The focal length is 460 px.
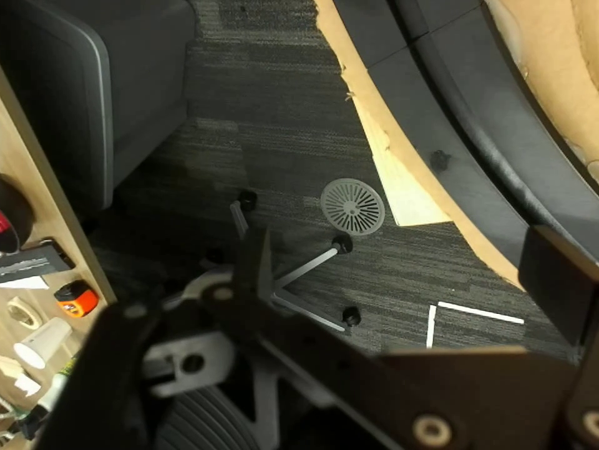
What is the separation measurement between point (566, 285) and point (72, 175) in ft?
4.473

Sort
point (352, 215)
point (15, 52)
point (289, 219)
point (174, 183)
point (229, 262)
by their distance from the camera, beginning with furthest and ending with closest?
point (229, 262)
point (174, 183)
point (289, 219)
point (352, 215)
point (15, 52)

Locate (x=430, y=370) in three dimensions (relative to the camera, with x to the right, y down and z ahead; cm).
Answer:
(2.5, 2.8, 8.8)

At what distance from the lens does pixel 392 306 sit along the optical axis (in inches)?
70.06

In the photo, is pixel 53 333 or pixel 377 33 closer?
pixel 377 33

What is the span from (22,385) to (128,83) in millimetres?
1109

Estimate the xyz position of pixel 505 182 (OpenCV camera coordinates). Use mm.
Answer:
(117, -24, 255)

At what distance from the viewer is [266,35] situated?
1.350m

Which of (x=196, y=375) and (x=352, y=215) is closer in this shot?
(x=196, y=375)

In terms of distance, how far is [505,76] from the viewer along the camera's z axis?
0.723 ft

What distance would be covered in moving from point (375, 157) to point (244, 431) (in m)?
1.030

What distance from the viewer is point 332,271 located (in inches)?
70.97

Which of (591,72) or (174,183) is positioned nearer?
(591,72)

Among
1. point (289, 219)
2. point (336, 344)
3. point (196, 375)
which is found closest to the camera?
point (336, 344)

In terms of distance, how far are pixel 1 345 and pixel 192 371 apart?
166.0 centimetres

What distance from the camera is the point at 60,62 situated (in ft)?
3.475

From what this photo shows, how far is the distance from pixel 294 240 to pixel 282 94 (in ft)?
1.929

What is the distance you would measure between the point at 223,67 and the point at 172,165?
1.673 ft

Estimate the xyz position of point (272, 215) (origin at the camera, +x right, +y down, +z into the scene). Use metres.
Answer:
(-0.102, -0.035, 1.757)

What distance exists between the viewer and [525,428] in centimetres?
7.5

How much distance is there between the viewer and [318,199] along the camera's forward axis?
162.0 cm

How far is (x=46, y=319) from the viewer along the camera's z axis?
1228 millimetres

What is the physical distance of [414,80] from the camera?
0.784 ft
